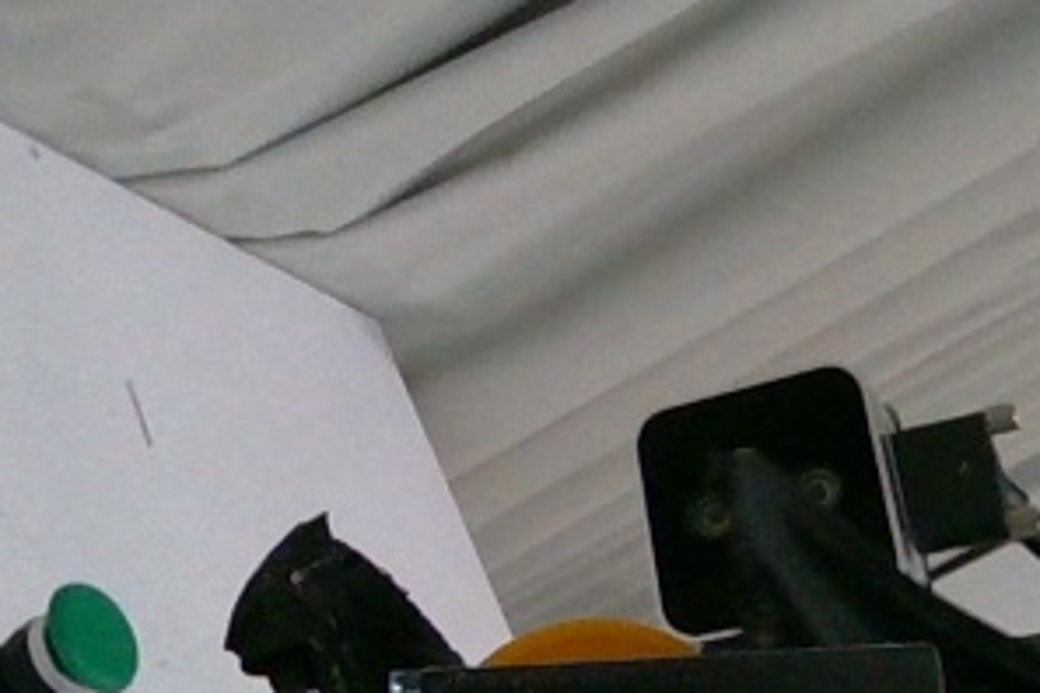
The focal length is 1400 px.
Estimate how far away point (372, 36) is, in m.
0.709
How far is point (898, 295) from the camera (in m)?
1.174
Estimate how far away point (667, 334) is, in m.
1.066
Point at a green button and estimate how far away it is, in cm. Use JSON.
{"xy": [85, 628], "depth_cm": 44.0}
